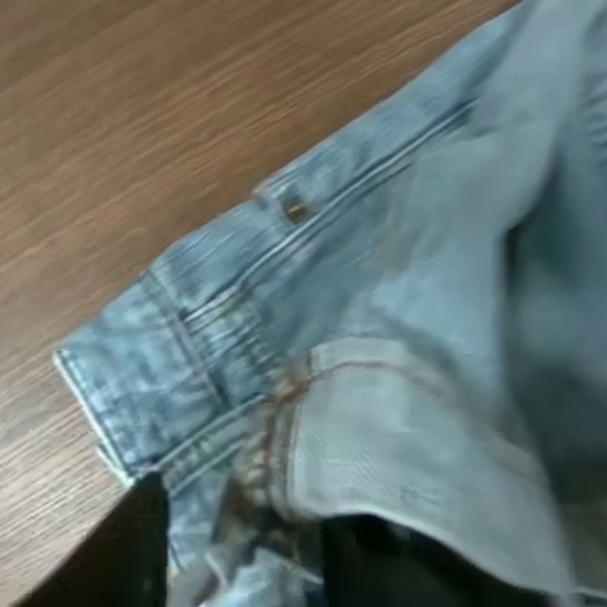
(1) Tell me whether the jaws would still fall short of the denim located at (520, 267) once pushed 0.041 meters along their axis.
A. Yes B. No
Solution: A
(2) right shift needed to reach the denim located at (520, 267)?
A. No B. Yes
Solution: B
